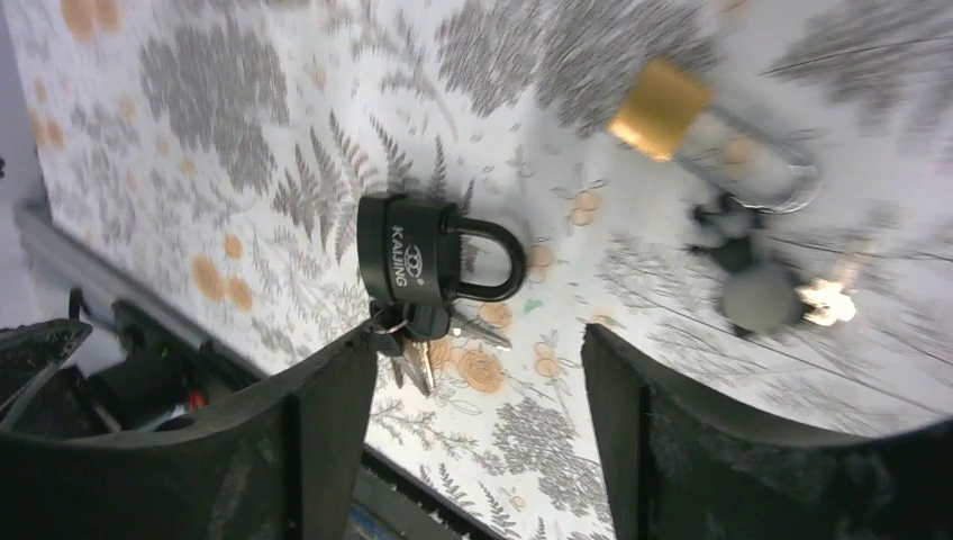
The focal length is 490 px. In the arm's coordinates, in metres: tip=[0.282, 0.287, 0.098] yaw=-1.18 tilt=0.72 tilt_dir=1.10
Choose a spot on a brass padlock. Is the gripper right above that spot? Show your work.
Brass padlock: pixel (661, 107)
Going straight down, the gripper lands at: (579, 254)
Gap right in the image ~ 0.032 m
Gap up in the image ~ 0.066 m
Image right, in the arm's axes = (cos(yaw), sin(yaw)) = (cos(-1.18), sin(-1.18)) = (0.381, -0.925)
Image up, in the arm's axes = (-sin(yaw), cos(yaw)) = (0.925, 0.381)
Move = gap right * image right + gap up * image up = 0.032 * (0.381, -0.925) + 0.066 * (0.925, 0.381) = (0.073, -0.004) m
New position = tip + move = (0.282, 0.287) + (0.073, -0.004) = (0.355, 0.283) m
Length of the move = sqrt(0.073**2 + (-0.004)**2) = 0.073 m
Lined up (within 0.02 m)? 0.073 >= 0.02, so no
